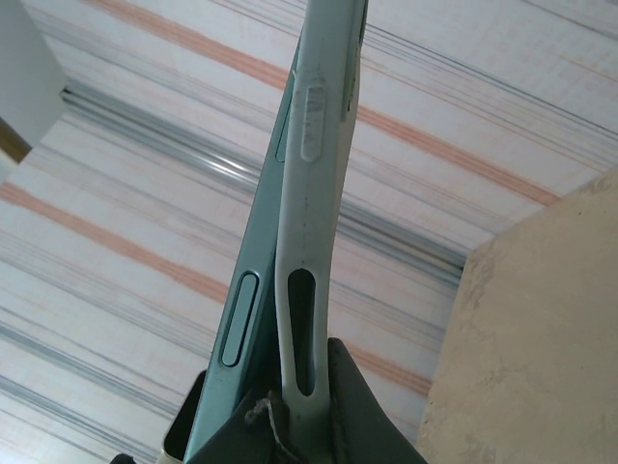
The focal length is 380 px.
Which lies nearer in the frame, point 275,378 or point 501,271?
point 275,378

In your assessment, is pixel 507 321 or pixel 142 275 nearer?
pixel 507 321

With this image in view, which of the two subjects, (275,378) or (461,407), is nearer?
(275,378)

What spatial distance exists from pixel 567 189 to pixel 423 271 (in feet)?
1.13

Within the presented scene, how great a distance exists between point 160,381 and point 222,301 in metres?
0.18

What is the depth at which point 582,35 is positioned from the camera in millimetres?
348

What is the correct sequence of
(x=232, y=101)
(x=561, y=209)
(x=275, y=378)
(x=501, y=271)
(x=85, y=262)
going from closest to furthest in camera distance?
1. (x=275, y=378)
2. (x=561, y=209)
3. (x=501, y=271)
4. (x=232, y=101)
5. (x=85, y=262)

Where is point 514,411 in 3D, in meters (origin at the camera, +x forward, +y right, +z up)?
(0.436, 0.240, -0.210)

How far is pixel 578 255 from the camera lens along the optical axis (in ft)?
1.46

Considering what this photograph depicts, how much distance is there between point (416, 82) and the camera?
0.47 meters

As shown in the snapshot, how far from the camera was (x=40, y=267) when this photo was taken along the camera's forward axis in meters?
0.73

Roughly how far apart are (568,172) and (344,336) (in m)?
0.47

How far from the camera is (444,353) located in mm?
676

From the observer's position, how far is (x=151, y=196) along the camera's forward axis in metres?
0.81

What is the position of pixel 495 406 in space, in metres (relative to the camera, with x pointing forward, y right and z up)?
(0.471, 0.236, -0.221)

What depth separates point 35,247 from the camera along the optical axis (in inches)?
29.16

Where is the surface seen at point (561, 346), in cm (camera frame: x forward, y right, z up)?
(40.8, 27.6, -12.6)

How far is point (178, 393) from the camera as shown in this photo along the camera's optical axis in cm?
68.0

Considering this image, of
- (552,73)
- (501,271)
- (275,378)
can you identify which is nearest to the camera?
(275,378)

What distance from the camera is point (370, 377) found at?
0.72 m

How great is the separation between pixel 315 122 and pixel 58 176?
89.5cm

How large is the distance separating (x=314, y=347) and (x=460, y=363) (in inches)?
24.28

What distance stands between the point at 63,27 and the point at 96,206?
334 millimetres
